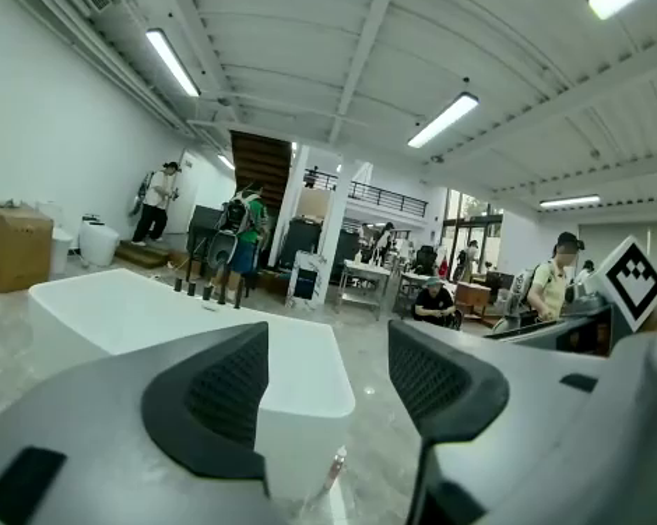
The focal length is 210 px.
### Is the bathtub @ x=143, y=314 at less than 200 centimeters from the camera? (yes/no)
yes

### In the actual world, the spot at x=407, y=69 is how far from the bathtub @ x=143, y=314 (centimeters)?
279.2 centimeters

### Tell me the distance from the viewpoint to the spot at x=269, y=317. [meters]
1.275 meters

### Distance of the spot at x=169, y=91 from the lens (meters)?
2.322 meters

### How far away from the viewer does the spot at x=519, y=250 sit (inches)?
186.2 inches

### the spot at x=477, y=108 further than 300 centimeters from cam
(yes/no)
no

